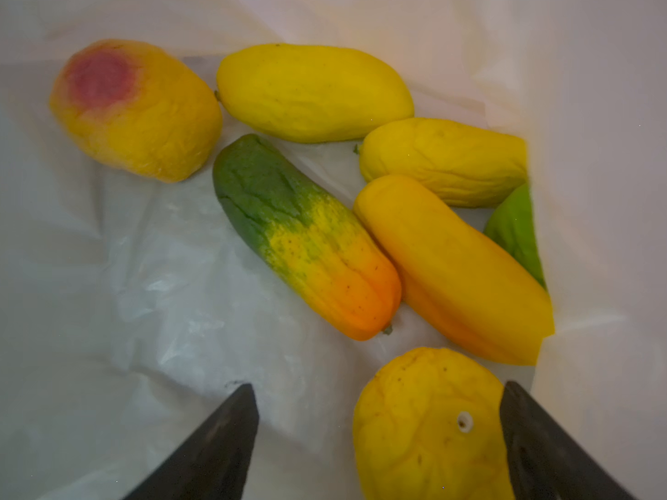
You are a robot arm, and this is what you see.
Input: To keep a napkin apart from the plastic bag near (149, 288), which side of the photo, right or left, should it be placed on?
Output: Right.
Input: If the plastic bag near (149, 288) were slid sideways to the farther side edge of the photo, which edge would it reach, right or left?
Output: Right.
